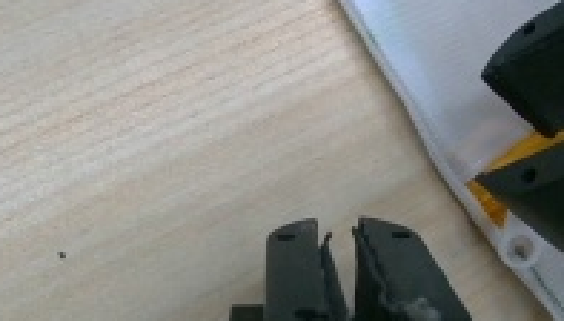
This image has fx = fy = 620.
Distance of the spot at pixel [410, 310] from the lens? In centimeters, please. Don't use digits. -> six centimetres
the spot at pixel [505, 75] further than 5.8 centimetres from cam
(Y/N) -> Y
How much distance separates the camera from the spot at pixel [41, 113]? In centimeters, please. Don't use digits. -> twelve centimetres
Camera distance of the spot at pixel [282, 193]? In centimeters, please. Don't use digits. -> thirteen centimetres
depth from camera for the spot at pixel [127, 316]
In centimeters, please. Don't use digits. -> eleven centimetres
